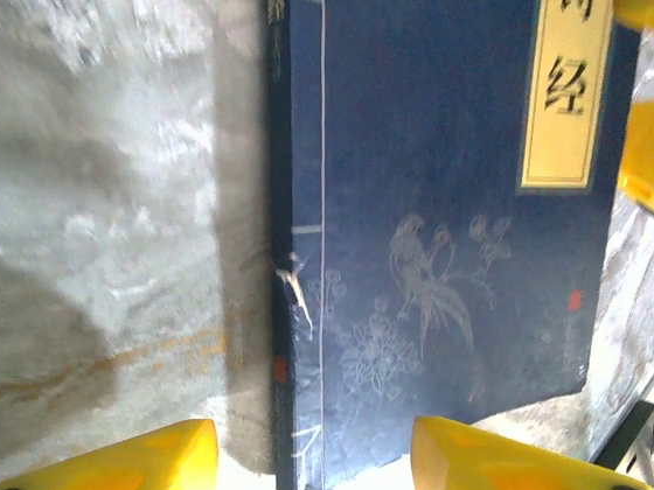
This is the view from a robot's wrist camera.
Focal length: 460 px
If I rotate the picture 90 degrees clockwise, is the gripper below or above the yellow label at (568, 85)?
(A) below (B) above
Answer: (B) above
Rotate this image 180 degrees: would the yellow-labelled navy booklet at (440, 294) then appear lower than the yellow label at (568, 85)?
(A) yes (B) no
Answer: (B) no
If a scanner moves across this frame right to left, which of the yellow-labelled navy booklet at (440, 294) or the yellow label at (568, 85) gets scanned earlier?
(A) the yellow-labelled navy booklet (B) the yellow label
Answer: (B) the yellow label
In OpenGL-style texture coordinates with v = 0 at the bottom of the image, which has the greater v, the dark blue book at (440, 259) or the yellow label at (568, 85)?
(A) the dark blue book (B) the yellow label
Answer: (B) the yellow label
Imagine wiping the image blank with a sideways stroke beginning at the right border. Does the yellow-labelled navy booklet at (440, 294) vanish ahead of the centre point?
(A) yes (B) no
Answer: (A) yes
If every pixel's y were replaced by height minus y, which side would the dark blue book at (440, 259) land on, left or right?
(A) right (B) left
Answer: (A) right
